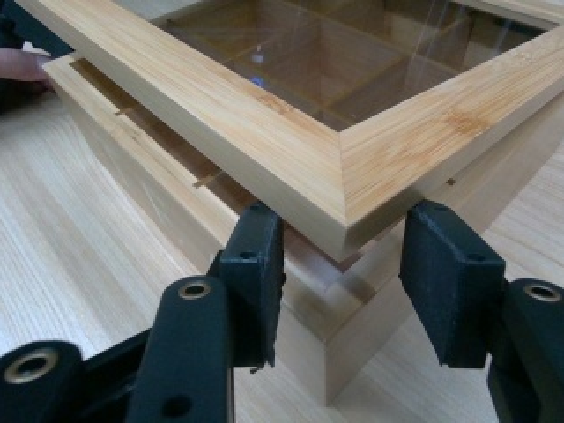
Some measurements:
Query: What's farther from the viewpoint: the spot at pixel [96, 168] or the lifted lid at [286, 133]? Answer in a sentence.
Result: Of the spot at pixel [96, 168] and the lifted lid at [286, 133], the one with the larger depth is the spot at pixel [96, 168].
Query: If I'm looking through this camera, how far away is the spot at pixel [27, 256], in cm? A rough figure will do. Answer in a sentence.
Result: In this image, the depth of the spot at pixel [27, 256] is roughly 23 cm.
Query: What's the distance to the spot at pixel [420, 400] from the camera position, in cm? A rough figure will do. Answer in a sentence.
Result: The spot at pixel [420, 400] has a depth from the camera of 16 cm.
Query: The spot at pixel [32, 108]: how much farther than the spot at pixel [11, 312], in cm? A rough figure will do. Answer in a sentence.
Result: The front-to-back separation from the spot at pixel [11, 312] back to the spot at pixel [32, 108] is 13 cm.
Query: Does the spot at pixel [131, 22] lie beyond 7 cm of the camera? Return a boolean.
Result: True
